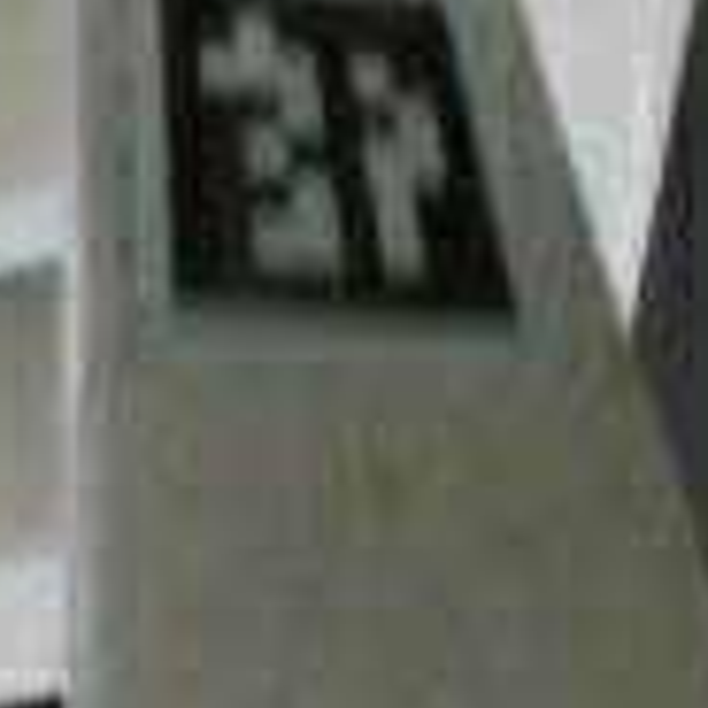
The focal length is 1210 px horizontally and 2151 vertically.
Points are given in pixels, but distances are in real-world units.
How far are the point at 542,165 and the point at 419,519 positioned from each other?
0.019 metres

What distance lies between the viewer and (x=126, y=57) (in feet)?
0.250

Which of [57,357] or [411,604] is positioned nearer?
[411,604]

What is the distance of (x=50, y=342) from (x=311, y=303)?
11.1 cm

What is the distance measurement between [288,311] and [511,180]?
0.016 meters

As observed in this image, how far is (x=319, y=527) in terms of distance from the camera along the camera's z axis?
6.3 cm

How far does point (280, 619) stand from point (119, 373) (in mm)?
12

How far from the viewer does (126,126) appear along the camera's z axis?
7.3cm

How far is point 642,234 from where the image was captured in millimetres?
147

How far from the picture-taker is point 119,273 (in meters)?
0.068

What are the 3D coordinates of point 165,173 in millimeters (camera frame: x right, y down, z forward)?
(-11, -6, 72)

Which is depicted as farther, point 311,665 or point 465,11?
point 465,11

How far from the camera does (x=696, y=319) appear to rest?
211 millimetres

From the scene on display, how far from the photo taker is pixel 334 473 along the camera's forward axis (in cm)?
6.4

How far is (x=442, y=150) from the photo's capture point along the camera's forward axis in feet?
0.249

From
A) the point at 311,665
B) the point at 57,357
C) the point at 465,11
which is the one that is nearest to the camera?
the point at 311,665

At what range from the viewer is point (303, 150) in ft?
0.244

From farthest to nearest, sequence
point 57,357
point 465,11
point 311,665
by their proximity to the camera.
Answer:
point 57,357
point 465,11
point 311,665

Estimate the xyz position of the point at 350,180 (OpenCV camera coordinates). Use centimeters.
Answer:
(0.0, -0.6, 7.4)

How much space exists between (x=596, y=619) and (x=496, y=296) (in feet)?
0.043

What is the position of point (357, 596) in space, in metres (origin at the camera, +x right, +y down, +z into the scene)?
(0.000, 0.007, 0.062)

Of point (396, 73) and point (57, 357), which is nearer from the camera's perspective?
point (396, 73)
